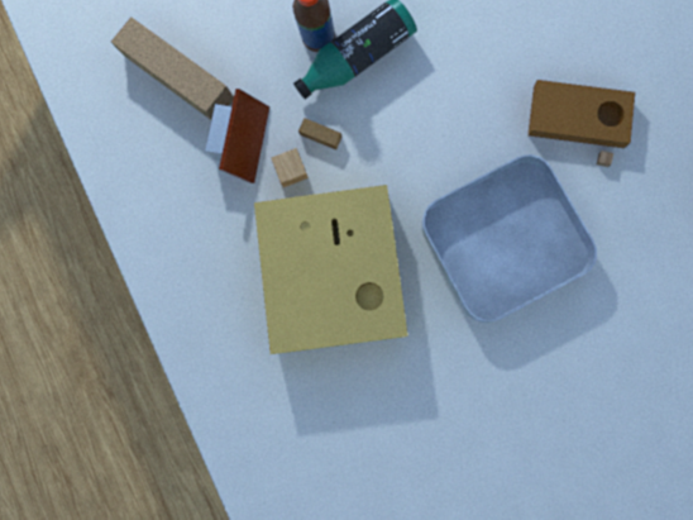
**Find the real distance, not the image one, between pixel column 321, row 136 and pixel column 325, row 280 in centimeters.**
22.2 cm

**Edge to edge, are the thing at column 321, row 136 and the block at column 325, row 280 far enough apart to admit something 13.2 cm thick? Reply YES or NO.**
NO

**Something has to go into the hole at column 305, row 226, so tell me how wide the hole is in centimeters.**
1.4 cm

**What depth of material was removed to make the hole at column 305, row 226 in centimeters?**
0.5 cm

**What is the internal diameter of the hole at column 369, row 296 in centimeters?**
3.9 cm

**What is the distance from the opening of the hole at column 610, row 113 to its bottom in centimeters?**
2.5 cm

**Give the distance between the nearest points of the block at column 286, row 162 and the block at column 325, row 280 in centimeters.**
3.1 cm

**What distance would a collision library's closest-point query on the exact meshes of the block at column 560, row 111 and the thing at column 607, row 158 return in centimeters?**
1.2 cm

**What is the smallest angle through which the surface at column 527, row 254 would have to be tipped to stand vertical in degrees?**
90 deg

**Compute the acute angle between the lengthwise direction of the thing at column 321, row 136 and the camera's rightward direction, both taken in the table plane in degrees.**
23 deg

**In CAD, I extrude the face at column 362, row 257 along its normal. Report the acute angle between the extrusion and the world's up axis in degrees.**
0 deg

